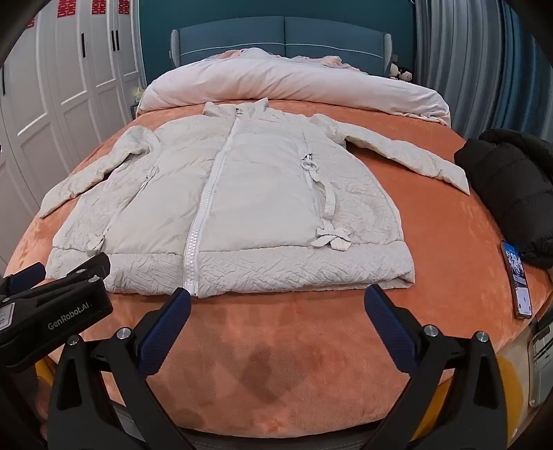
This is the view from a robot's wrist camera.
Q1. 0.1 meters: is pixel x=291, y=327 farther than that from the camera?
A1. Yes

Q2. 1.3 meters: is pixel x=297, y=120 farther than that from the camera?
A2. No

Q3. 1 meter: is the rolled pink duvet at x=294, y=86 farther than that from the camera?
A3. No

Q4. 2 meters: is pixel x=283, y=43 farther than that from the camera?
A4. No

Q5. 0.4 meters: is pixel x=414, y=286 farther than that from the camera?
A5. No

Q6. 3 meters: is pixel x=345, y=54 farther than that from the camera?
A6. No

